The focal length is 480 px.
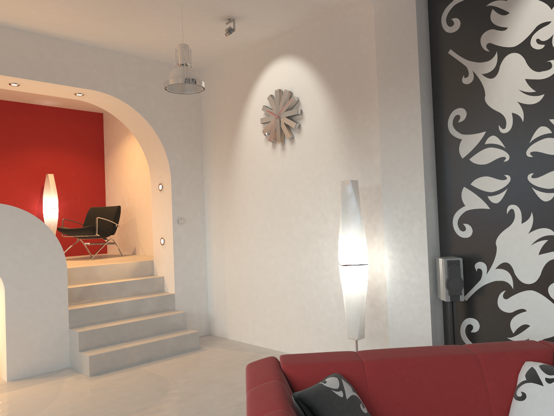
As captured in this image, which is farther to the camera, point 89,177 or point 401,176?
point 89,177

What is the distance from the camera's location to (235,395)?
13.3ft

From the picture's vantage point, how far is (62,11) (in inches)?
177

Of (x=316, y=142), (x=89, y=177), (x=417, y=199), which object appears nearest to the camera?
(x=417, y=199)

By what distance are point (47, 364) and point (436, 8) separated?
500cm

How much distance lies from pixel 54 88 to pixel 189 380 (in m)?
3.42

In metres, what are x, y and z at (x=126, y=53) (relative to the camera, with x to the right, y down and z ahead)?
(-1.77, -1.83, 5.67)

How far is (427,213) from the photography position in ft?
12.7

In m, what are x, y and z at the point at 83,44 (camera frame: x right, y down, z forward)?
(-2.15, -1.81, 5.33)

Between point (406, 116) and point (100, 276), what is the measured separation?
4064 millimetres

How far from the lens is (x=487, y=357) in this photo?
245 cm

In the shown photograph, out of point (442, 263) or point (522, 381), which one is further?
point (442, 263)

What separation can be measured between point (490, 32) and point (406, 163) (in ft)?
3.81

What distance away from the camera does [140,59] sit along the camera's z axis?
5.82 metres

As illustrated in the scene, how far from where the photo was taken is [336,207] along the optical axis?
4.76 meters

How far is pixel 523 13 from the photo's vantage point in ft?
11.4

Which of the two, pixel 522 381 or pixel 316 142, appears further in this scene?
pixel 316 142

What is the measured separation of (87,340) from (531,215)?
4.29 m

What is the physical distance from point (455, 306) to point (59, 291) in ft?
12.8

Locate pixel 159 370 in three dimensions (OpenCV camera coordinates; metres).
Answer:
(-1.19, 1.63, 4.83)

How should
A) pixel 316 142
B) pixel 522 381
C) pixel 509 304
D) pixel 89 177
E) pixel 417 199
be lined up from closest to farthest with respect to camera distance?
pixel 522 381
pixel 509 304
pixel 417 199
pixel 316 142
pixel 89 177

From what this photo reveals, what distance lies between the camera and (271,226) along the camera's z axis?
5.44 m

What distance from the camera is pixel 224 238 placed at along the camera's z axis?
6.07 meters
